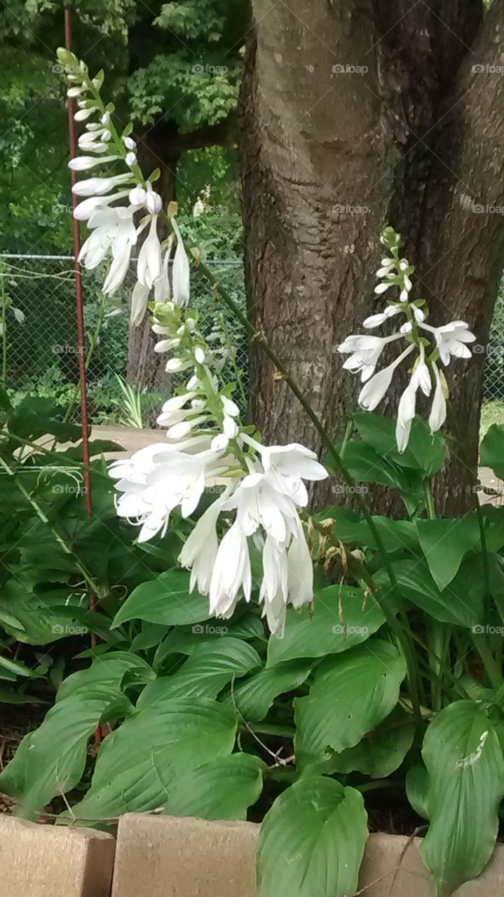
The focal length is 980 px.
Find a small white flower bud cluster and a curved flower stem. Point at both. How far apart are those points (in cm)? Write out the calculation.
Small white flower bud cluster: at (415, 341), depth ≈ 97.5 cm
Curved flower stem: at (340, 468), depth ≈ 101.0 cm
Gap across the image ≈ 14.6 cm
Depth gap = 101.0 - 97.5 = 3.5 cm
Straight-line distance = sqrt(gap across the image^2 + depth gap^2) = sqrt(14.6^2 + 3.5^2) = 15.0 cm
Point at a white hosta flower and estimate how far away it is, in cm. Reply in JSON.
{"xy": [204, 546], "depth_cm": 80.0}
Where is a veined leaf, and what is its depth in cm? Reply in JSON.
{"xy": [156, 753], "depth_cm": 101.8}
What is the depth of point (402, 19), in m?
1.214
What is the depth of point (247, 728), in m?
1.097
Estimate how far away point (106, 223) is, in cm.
83.5
